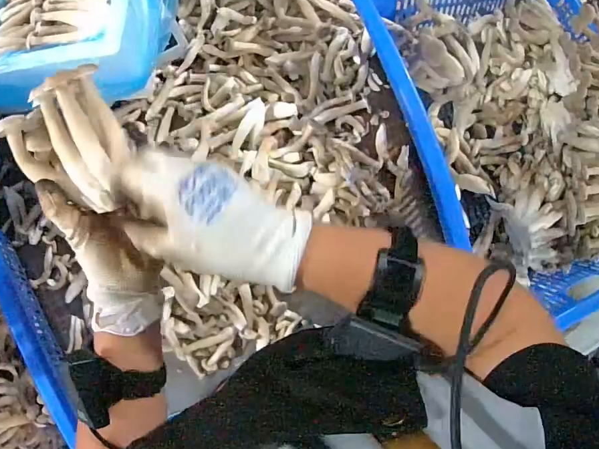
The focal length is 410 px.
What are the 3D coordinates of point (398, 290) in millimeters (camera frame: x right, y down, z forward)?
(72, 46, 286)

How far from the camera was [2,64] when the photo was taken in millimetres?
417

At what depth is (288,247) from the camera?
0.916 ft

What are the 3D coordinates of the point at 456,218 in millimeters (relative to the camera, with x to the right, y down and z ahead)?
(208, -7, 509)

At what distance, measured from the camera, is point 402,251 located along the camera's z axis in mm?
293

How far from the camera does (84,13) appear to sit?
0.439m

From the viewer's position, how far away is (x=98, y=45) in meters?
0.426

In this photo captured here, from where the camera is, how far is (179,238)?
10.54 inches

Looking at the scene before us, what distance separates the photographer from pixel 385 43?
20.46 inches

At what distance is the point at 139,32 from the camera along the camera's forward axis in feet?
1.632

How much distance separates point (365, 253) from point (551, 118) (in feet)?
1.752

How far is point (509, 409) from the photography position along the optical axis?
0.223m

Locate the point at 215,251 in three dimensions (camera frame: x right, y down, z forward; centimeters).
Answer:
(-5.5, 1.8, 26.7)
